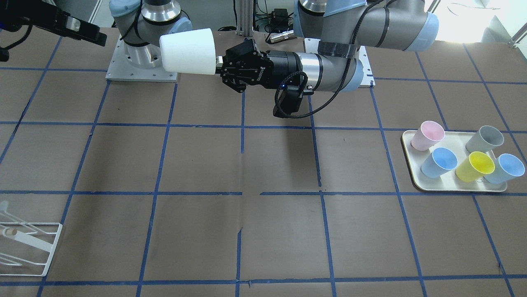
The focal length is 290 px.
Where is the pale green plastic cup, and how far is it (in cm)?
(191, 51), 46.7 cm
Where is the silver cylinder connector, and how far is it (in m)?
(286, 35), 1.180 m
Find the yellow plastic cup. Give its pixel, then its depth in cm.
(477, 164), 88.2 cm
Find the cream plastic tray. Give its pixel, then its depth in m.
(449, 166), 0.873 m
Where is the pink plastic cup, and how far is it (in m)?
(429, 133), 0.938 m
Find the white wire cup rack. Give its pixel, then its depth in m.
(27, 248), 0.746 m
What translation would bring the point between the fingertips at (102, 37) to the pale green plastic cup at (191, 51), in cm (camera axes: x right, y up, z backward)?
15.1, -2.7, 1.0
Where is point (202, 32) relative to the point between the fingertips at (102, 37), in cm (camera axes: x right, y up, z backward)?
16.8, 0.8, 0.3
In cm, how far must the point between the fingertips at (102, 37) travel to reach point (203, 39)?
17.0
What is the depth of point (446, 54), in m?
1.196
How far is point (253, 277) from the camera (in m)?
0.739
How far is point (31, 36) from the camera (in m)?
1.138
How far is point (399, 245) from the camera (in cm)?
79.7
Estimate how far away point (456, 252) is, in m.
0.797
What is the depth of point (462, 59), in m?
1.182
